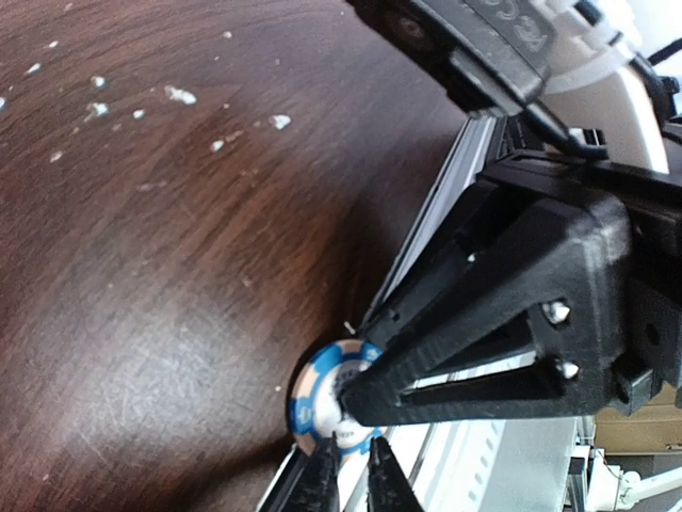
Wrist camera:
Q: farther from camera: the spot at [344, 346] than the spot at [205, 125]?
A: yes
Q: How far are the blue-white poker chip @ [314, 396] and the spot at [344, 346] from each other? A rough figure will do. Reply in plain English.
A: roughly 18 millimeters
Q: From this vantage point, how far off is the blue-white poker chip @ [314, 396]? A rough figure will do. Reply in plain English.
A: I'd estimate 96 millimeters.
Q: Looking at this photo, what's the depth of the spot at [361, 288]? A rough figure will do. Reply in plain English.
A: It's 121 millimeters away.
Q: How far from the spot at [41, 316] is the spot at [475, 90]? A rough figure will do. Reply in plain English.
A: Around 99 millimeters.
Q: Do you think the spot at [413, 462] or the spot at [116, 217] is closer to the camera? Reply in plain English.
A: the spot at [116, 217]
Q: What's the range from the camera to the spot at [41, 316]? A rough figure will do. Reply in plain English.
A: Maybe 51 millimeters.
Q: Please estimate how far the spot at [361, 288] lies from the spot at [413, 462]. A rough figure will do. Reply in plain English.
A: Roughly 77 millimeters.
